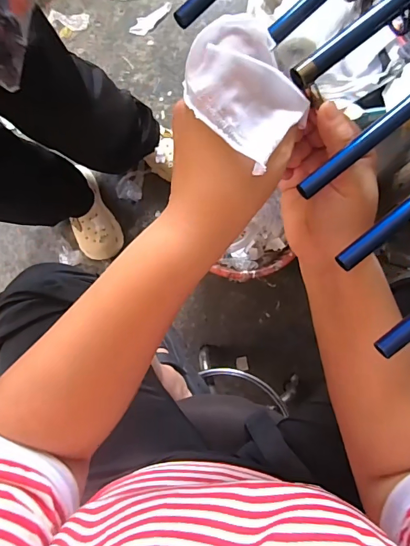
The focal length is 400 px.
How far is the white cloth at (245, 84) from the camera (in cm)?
23.8
